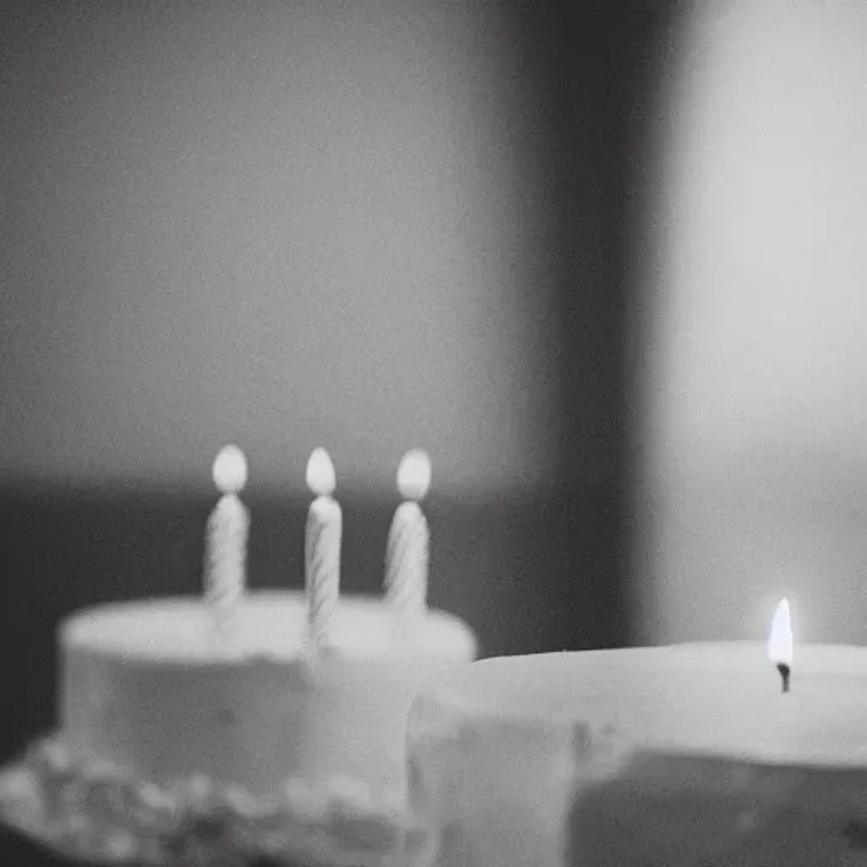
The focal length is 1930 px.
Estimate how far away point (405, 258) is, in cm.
75.2
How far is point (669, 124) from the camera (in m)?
0.720
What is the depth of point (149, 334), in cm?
77.0
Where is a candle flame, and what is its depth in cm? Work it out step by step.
Pixel: (781, 635)
Opposite edges: (779, 664), (783, 600)
Span in the image = sqrt((783 - 779)^2 + (664 - 600)^2) = 64 px
Actual span ≈ 1.4 cm
Distance from the camera = focal length * actual span / span in the image = 1930 * 1.4 / 64 = 42.2 cm
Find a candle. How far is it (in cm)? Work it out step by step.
Pixel: (322, 547)
Opposite edges: (319, 644), (322, 449)
Span in the image = sqrt((322 - 319)^2 + (644 - 449)^2) = 195 px
Actual span ≈ 5.9 cm
Distance from the camera = focal length * actual span / span in the image = 1930 * 5.9 / 195 = 58.4 cm
